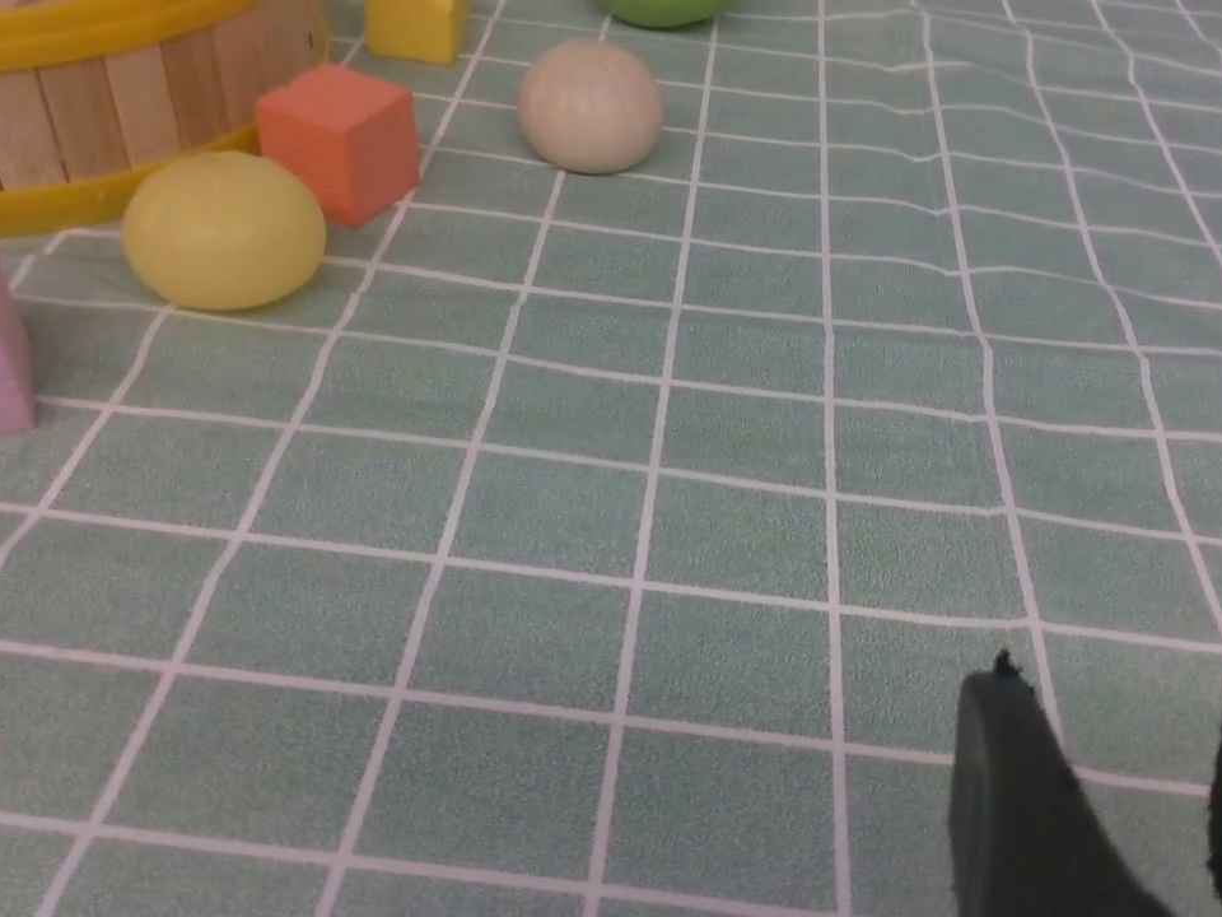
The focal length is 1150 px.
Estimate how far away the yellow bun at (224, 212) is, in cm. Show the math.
Real span ≈ 4.5 cm
Endpoints: (224, 152), (224, 311)
Apparent span = 311 − 152 = 159 px
Depth = focal length × real span / apparent span = 1150 × 4.5 / 159 = 32.5 cm
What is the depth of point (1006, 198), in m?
0.424
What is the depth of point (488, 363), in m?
0.338
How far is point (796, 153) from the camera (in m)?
0.441
